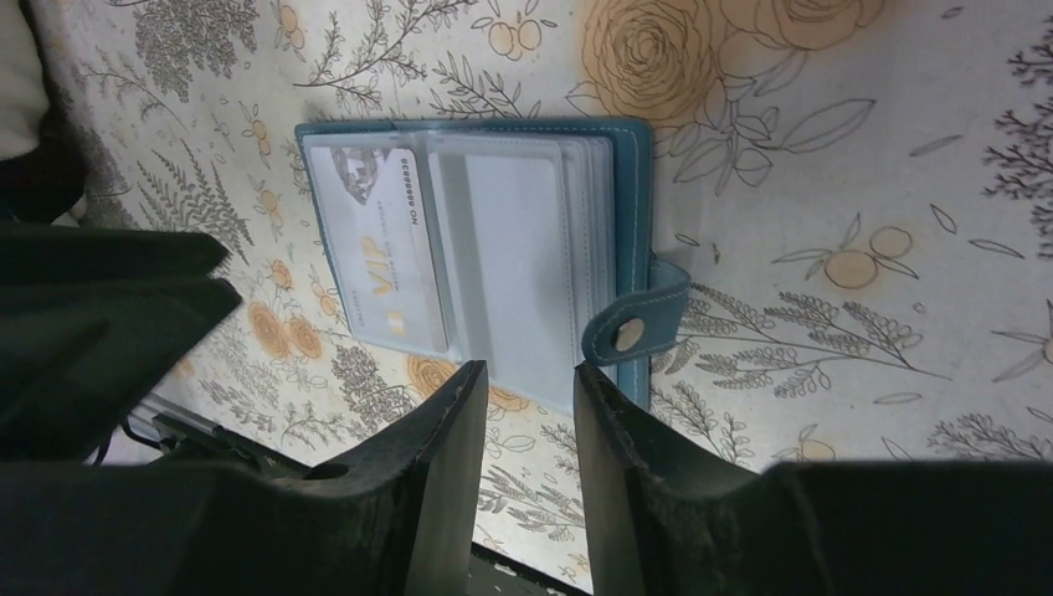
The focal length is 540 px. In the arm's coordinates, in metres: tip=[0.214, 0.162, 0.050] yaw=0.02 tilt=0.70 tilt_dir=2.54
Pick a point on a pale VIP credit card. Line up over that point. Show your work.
Pale VIP credit card: pixel (366, 180)
Where the gripper would land: (582, 324)
Offset right in the image ≈ -0.097 m
Offset up in the image ≈ 0.032 m
Image right, in the arm's axes = (cos(yaw), sin(yaw)) = (cos(0.02), sin(0.02)) = (1.000, 0.020)
Image up, in the arm's axes = (-sin(yaw), cos(yaw)) = (-0.020, 1.000)
Move = offset right × image right + offset up × image up = -0.097 × (1.000, 0.020) + 0.032 × (-0.020, 1.000) = (-0.098, 0.030) m
New position = tip + move = (0.214, 0.162) + (-0.098, 0.030) = (0.116, 0.192) m
Distance to move = √((-0.098)² + 0.030²) = 0.102 m
Lined up before moving (within 0.02 m)? 0.102 ≥ 0.02, so no
